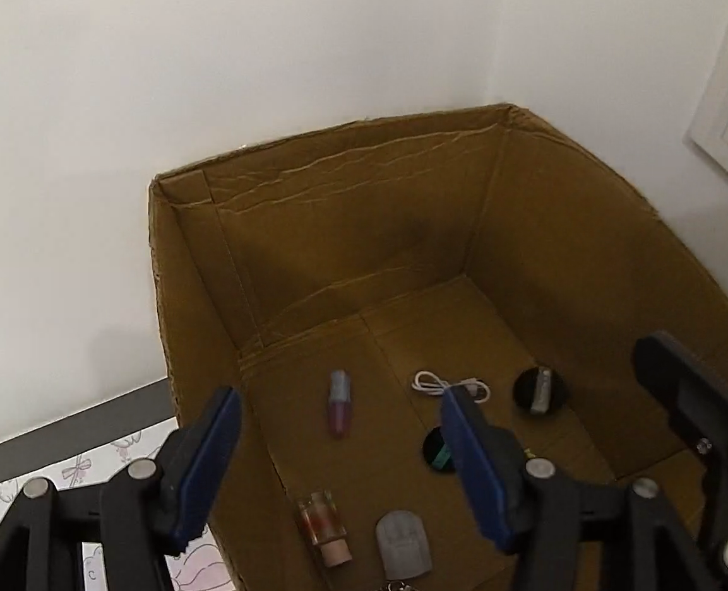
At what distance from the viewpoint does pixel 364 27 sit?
0.196 metres

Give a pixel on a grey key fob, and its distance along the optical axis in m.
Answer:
[402, 544], 0.246 m

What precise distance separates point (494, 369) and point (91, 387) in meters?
0.395

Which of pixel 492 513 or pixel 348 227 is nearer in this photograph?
pixel 492 513

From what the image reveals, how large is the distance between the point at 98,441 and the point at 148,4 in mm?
374

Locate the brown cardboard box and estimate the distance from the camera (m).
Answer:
(364, 227), 0.309 m

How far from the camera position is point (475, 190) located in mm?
326

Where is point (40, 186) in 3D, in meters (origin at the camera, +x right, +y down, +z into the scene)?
(-0.185, -0.063, 0.159)

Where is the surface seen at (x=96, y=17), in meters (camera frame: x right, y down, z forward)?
(-0.126, -0.134, 0.116)

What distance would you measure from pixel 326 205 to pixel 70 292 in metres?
0.202

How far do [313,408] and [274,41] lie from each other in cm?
28.4

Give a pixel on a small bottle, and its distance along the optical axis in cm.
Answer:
(324, 527), 24.8 cm

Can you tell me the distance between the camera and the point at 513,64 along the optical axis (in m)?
0.248

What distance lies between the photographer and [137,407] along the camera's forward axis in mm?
328

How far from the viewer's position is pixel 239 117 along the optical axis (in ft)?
0.670

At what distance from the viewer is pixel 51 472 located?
0.883 ft

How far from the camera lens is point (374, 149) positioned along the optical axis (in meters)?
0.253

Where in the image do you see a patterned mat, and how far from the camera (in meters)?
(103, 467), 0.285 meters

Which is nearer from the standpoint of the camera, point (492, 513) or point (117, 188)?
point (492, 513)

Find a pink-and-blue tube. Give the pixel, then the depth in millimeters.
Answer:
(340, 404), 316 millimeters

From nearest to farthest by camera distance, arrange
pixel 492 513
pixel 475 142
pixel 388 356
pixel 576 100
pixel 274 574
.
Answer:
pixel 492 513 → pixel 274 574 → pixel 576 100 → pixel 475 142 → pixel 388 356

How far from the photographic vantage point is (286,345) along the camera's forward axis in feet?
1.195
